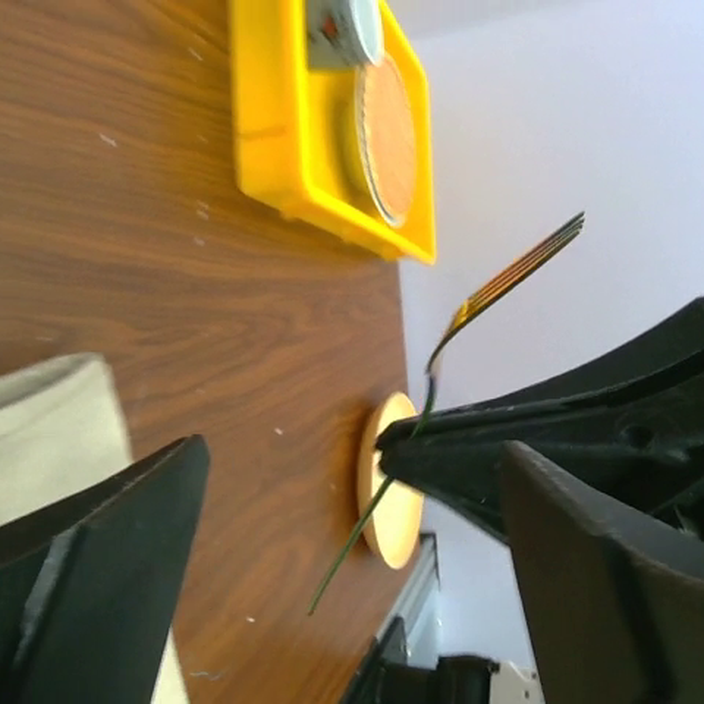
**how far sideways is the yellow tray at 264,132 from the tool tip
[A] 72 millimetres to the right [B] 72 millimetres to the left**
B

**Does the TCP fall short of the yellow tray at 264,132 after 100 millimetres along its heading?
[A] Yes [B] No**
A

**the folded beige napkin at 30,440 less than 80 millimetres from the end effector fingertips
[A] Yes [B] No**
B

